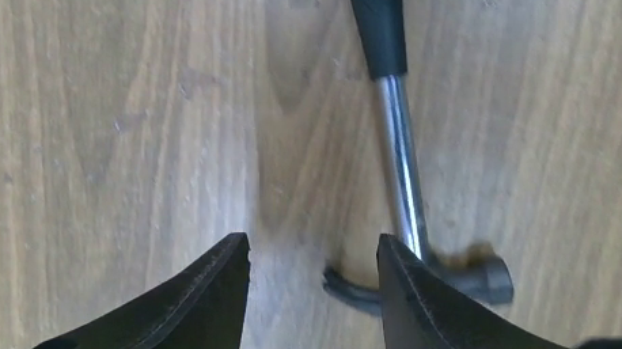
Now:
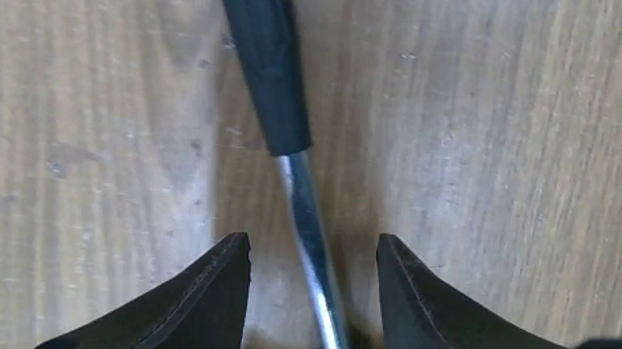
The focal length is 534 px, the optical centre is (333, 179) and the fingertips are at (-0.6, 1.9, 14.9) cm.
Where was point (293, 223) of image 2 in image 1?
[387, 141]
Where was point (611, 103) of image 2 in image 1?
out of view
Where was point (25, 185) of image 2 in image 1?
[156, 104]
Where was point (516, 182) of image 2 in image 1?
[578, 119]
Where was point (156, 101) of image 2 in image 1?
[275, 34]
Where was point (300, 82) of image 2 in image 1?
[401, 18]
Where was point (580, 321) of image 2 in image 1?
out of view
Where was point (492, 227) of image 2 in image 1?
[556, 159]
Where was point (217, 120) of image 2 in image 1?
[325, 52]
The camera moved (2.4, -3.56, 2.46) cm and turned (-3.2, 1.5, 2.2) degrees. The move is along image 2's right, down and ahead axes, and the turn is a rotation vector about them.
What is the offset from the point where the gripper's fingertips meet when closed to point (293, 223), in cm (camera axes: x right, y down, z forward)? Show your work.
Same point in image 1: (387, 141)
Lens distortion: small
With the camera's turn undone = (387, 141) rotated by (3.2, -1.5, -2.2) degrees = (371, 109)
Disparity in y = 109 − 223 = -114 px
Pixels from centre = 109 − 179 = -70 px
Depth = (focal length × move down − pixels from centre × move ahead) ÷ disparity = (534 × (-3.56) − (-70) × 2.46) ÷ (-114) = (-1901.04 − (-172.2)) ÷ (-114) = -1728.84 ÷ (-114) = 15.2 cm
Right of the camera = (x − centre x) × depth ÷ focal length = (293 − 333) × 15.2 ÷ 534 = -1.1 cm
Down from the camera = (y − centre y) × depth ÷ focal length = (223 − 179) × 15.2 ÷ 534 = 1.3 cm
From the fingertips = (right, down, depth) − fingertips = (-1.1, 1.3, 15.2) − (-0.6, 1.9, 14.9) = (-0.5, -0.6, 0.3) cm
Between the fingers? maybe
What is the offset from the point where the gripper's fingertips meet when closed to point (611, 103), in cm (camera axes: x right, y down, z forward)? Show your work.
Same point in image 1: out of view, so can't triangulate
Depth ≈ 15.4 cm
Right of the camera = (x − centre x) × depth ÷ focal length = (611 − 333) × 15.4 ÷ 534 = 8.0 cm
Down from the camera = (y − centre y) × depth ÷ focal length = (103 − 179) × 15.4 ÷ 534 = -2.2 cm
From the fingertips = (right, down, depth) − fingertips = (8.0, -2.2, 15.4) − (-0.6, 1.9, 14.9) = (8.6, -4.1, 0.5) cm
Between the fingers? no
